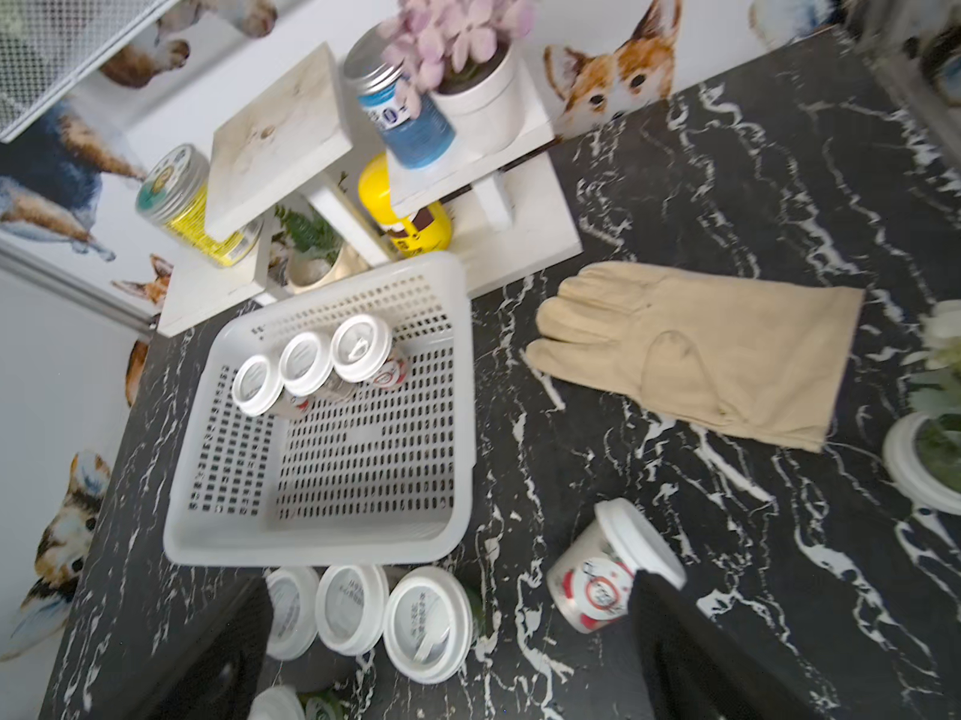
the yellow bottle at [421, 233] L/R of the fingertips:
left
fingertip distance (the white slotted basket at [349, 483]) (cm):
39.8
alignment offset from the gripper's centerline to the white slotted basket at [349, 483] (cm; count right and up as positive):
[-11.9, -23.6]
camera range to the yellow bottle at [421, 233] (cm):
48.1
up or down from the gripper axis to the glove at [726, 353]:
down
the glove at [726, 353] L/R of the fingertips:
right
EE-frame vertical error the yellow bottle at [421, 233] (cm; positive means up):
+0.3
